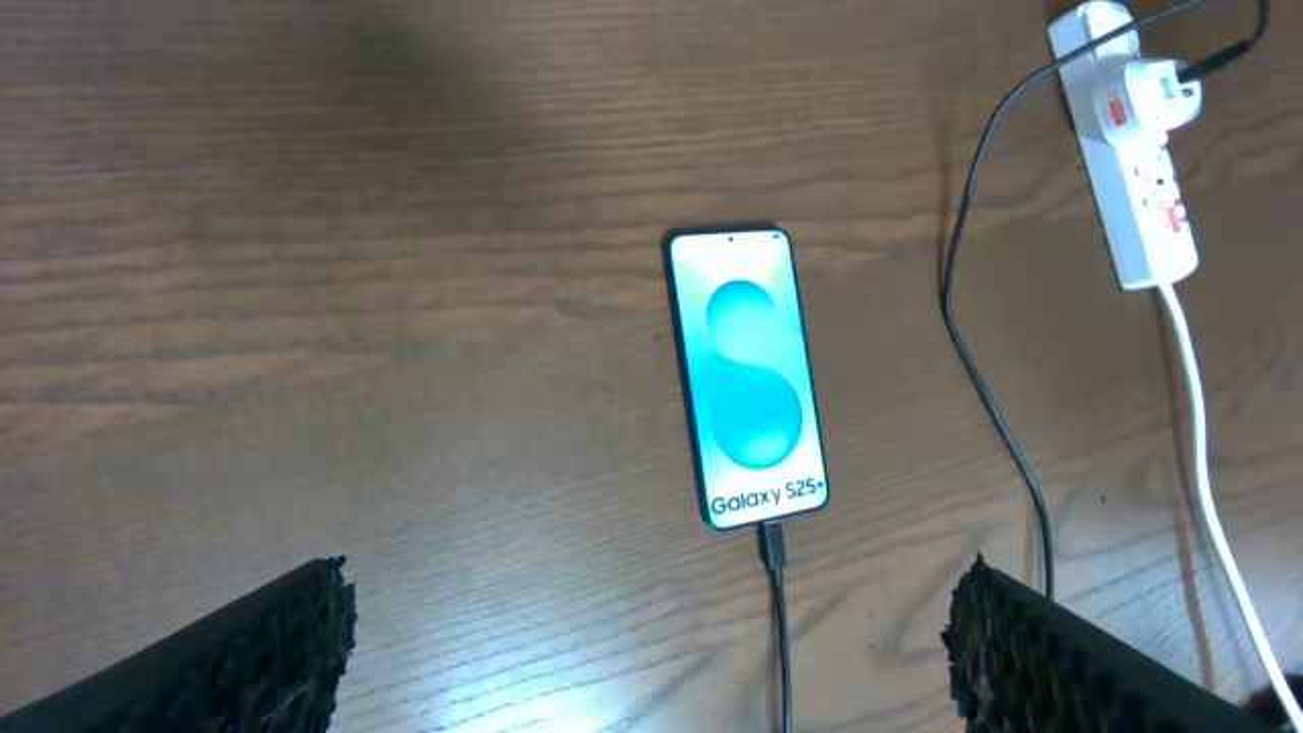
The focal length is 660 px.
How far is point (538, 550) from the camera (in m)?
0.316
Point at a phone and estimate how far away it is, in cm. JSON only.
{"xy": [729, 263], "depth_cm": 35.9}
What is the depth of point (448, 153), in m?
0.320
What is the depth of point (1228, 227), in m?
0.538
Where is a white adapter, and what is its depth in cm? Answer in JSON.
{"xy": [1128, 94], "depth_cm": 42.5}
